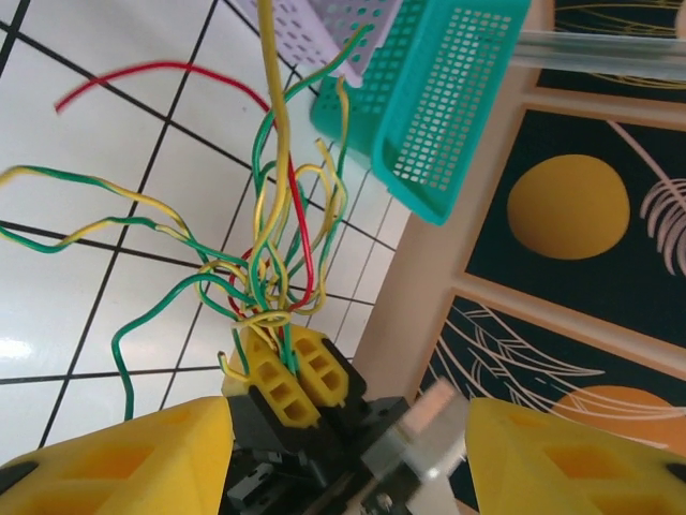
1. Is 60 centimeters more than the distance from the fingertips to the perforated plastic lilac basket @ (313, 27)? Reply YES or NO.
YES.
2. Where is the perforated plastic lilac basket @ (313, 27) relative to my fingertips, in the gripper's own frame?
Left 2.1 centimeters, up 8.6 centimeters, forward 25.1 centimeters.
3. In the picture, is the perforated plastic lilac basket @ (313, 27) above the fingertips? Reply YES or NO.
YES.
